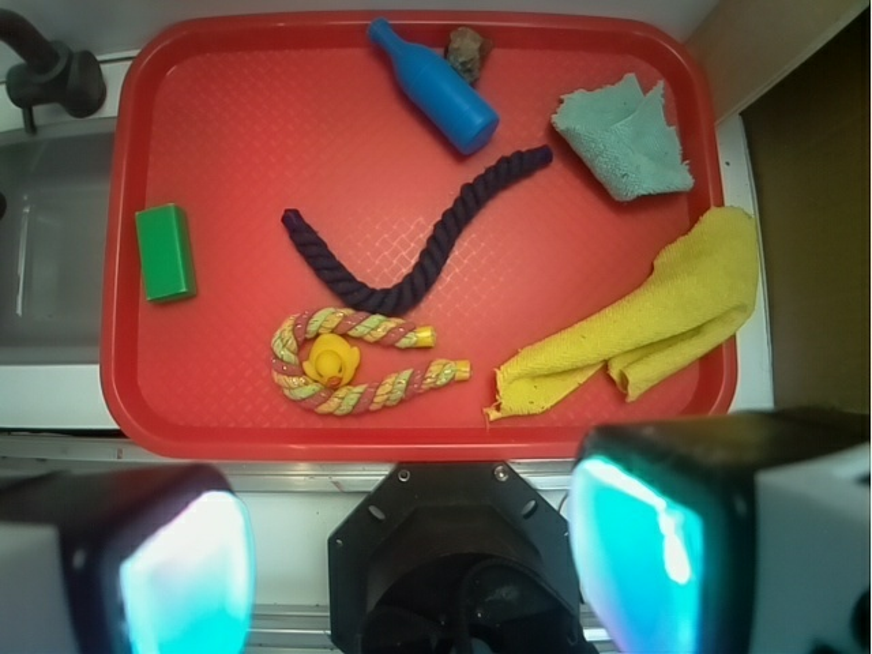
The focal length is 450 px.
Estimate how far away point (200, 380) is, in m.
0.28
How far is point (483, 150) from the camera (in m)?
0.30
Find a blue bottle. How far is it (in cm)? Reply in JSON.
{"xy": [436, 87], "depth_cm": 27.8}
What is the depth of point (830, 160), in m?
0.24
